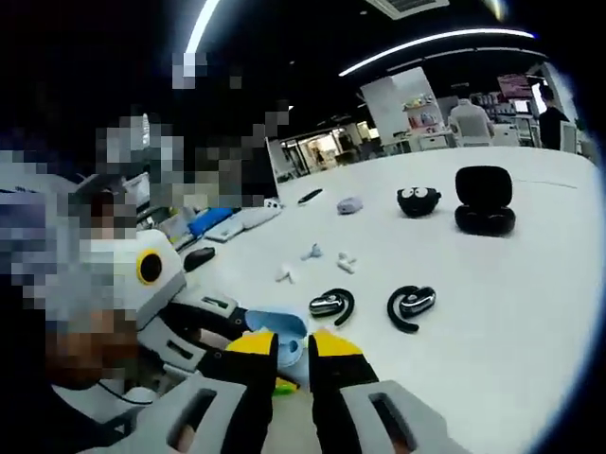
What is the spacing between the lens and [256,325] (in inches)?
5.30

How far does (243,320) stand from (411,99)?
408.9 cm

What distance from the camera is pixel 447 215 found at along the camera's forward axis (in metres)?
0.231

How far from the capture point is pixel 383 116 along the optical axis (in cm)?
370.4

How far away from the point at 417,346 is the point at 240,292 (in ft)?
0.772

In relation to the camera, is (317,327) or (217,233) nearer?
(317,327)

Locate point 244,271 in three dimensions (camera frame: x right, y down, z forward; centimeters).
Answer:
(-8.7, 5.6, 33.2)

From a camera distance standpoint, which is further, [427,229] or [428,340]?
[427,229]

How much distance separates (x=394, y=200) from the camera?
1.194 ft

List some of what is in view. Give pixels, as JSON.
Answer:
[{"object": "case", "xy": [279, 339]}]

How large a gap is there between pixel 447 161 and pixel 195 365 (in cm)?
76.9

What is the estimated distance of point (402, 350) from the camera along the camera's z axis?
4.27 inches

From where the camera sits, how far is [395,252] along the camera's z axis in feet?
0.706

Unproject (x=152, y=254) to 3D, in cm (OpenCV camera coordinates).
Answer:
(-11.0, 1.2, 12.5)

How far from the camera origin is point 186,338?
125 mm

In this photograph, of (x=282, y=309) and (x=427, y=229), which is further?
(x=427, y=229)

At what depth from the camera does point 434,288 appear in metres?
0.141

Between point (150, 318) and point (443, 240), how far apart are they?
0.306 meters
